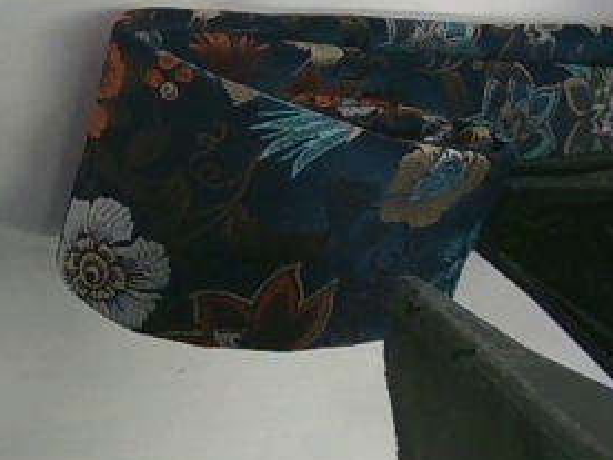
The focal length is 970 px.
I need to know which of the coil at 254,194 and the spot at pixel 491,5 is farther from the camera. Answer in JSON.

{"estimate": "spot at pixel 491,5"}

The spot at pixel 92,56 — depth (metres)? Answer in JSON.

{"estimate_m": 0.178}

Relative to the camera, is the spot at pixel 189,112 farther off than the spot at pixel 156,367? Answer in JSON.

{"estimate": false}

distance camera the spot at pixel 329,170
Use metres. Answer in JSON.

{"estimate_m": 0.158}

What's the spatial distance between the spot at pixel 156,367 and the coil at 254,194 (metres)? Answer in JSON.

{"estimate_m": 0.076}

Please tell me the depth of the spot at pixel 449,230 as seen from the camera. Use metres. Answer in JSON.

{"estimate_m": 0.186}

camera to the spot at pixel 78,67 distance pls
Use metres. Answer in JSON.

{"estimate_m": 0.177}

